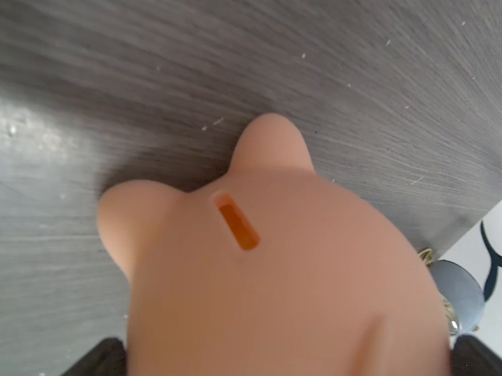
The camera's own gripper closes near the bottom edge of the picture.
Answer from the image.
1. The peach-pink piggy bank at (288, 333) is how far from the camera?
Somewhere near 7.6 centimetres.
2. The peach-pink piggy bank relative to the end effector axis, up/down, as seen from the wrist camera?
Move 2.2 centimetres up.
